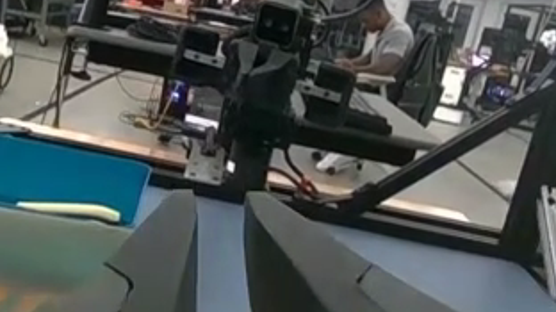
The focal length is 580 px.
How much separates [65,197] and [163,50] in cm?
55.6

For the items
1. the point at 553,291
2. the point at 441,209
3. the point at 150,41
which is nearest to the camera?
the point at 553,291

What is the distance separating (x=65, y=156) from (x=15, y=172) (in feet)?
0.20

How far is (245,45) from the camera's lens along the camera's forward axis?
592 millimetres

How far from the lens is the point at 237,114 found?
0.75 m

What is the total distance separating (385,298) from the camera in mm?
70

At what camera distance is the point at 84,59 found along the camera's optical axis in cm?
115.5

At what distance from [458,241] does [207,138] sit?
377mm

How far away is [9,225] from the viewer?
16.70 inches

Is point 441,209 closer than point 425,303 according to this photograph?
No

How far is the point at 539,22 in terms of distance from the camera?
4916 millimetres

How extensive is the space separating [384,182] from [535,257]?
0.21 m

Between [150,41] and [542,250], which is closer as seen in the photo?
[542,250]

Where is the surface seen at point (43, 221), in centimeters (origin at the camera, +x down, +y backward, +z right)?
(5.2, -43.1, -18.3)

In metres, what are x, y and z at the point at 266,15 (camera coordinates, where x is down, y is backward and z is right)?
(-0.149, -0.610, -0.014)

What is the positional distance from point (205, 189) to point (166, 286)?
2.316ft

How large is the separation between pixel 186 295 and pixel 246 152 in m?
0.70

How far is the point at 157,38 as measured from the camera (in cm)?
115.3

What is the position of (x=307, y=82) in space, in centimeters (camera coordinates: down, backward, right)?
(-7.7, -61.3, 2.8)

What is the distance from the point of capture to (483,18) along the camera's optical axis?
5.07 meters

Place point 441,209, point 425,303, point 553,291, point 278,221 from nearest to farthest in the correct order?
point 425,303 < point 278,221 < point 553,291 < point 441,209

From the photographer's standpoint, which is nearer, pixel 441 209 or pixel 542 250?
pixel 542 250

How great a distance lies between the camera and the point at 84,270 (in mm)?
445
